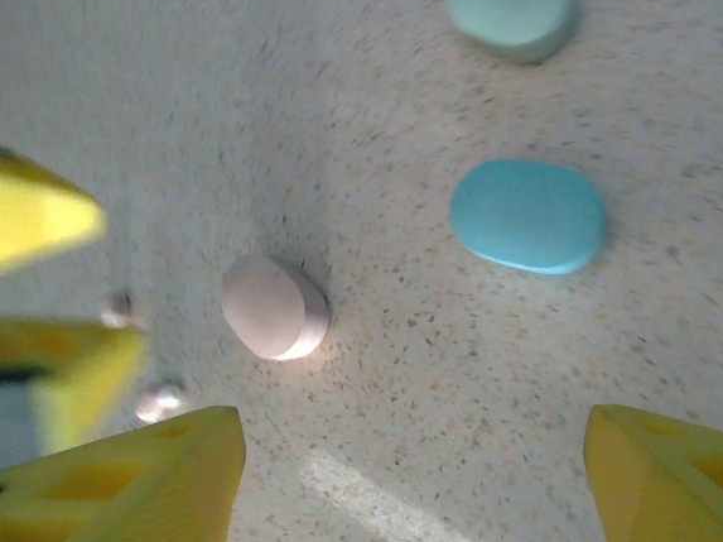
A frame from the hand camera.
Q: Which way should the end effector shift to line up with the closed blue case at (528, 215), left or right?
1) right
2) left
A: 1) right
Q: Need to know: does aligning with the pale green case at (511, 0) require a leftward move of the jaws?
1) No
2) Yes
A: 1) No
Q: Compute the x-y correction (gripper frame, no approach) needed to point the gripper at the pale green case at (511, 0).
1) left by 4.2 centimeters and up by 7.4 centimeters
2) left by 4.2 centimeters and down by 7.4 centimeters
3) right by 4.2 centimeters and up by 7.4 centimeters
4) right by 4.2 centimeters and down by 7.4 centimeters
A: 3) right by 4.2 centimeters and up by 7.4 centimeters
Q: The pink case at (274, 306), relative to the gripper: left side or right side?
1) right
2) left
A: 2) left
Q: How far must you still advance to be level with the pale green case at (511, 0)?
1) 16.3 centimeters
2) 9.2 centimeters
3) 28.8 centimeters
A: 1) 16.3 centimeters
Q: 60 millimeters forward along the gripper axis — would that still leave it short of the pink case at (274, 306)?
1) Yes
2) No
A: 1) Yes
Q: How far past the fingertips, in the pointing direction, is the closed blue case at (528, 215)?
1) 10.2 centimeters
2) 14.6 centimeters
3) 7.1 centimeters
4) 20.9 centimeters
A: 1) 10.2 centimeters
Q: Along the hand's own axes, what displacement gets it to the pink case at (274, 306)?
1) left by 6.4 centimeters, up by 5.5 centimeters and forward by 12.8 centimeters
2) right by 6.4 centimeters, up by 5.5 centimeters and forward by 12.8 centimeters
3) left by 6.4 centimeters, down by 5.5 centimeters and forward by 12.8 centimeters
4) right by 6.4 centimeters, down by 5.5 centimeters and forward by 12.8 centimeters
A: 3) left by 6.4 centimeters, down by 5.5 centimeters and forward by 12.8 centimeters
